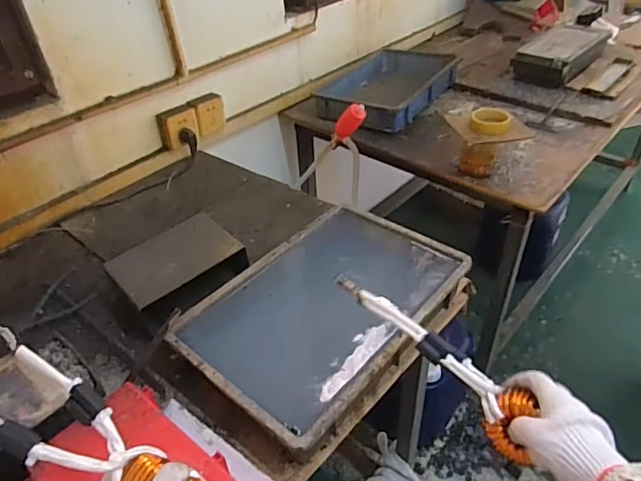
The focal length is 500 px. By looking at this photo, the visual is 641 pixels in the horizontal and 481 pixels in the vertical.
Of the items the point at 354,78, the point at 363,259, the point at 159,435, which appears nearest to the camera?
the point at 159,435

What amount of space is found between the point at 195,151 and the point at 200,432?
818 mm

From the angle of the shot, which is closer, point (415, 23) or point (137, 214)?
point (137, 214)

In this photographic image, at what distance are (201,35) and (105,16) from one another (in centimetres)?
24.0

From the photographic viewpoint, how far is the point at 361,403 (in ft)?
2.392

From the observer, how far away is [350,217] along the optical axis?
0.964 metres

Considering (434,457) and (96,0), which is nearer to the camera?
(96,0)

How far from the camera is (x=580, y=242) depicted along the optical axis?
2.142m

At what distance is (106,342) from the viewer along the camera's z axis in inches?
33.01

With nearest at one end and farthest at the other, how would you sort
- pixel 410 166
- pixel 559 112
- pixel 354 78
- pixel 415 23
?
pixel 410 166 < pixel 559 112 < pixel 354 78 < pixel 415 23

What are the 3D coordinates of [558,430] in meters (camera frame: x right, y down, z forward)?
(0.223, 0.178, 0.462)

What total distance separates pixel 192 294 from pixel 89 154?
0.556m

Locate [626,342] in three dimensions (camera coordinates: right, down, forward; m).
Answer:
(1.268, 0.421, 2.041)

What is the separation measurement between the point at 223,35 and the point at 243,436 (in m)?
1.008

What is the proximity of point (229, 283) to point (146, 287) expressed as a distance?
0.137 meters

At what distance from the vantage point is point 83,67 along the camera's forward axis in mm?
1075

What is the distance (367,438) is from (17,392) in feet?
3.259

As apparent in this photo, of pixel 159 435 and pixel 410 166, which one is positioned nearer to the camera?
pixel 159 435

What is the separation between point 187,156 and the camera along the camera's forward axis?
130.3 centimetres

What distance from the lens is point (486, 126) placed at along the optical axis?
1.151 meters

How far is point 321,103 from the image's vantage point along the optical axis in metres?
1.489

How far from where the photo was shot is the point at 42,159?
1.087 meters

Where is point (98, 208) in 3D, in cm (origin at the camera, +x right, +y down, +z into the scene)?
(-52.5, -7.4, 117.6)
